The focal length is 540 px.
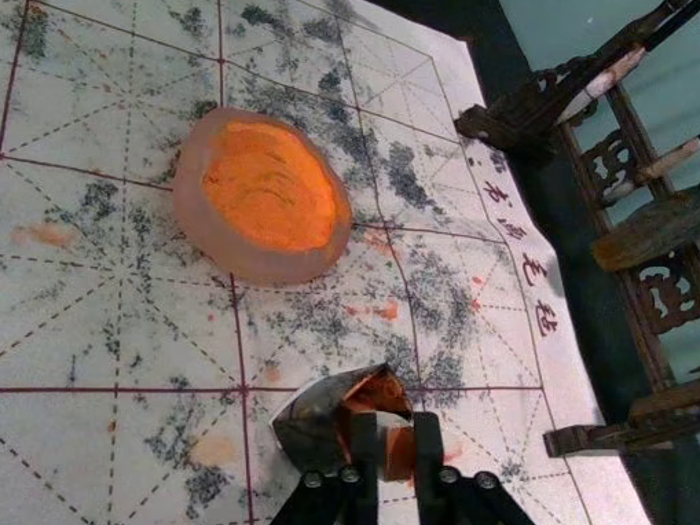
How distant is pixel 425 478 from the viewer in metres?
0.139

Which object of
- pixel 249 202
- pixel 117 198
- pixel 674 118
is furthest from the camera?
pixel 674 118

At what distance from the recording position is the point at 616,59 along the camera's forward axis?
1.182 feet

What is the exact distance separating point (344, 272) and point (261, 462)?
10.8 cm

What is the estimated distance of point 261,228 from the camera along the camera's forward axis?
25.9cm

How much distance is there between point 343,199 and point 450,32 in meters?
0.306

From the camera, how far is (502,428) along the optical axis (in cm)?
29.7

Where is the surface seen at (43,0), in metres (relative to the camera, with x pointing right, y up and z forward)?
(-0.155, 0.132, 0.275)

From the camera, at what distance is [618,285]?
340 millimetres

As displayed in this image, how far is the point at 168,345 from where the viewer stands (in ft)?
0.728

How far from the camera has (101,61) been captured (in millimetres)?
275

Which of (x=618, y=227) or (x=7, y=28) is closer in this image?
(x=7, y=28)

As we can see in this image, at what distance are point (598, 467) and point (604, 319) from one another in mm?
123

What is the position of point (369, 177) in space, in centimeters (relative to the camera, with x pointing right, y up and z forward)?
(1.2, 5.4, 34.2)

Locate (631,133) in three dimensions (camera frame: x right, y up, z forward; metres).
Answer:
(0.189, 0.086, 0.352)

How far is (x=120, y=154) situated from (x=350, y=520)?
200mm

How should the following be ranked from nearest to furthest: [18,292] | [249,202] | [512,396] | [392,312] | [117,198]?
1. [18,292]
2. [117,198]
3. [249,202]
4. [392,312]
5. [512,396]

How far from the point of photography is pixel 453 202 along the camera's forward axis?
0.379 m

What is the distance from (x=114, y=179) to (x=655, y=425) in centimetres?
29.8

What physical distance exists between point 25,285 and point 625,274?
1.051 ft

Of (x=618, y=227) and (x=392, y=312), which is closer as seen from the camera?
(x=392, y=312)

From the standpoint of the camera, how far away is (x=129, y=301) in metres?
0.223

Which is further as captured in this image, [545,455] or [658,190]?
[658,190]
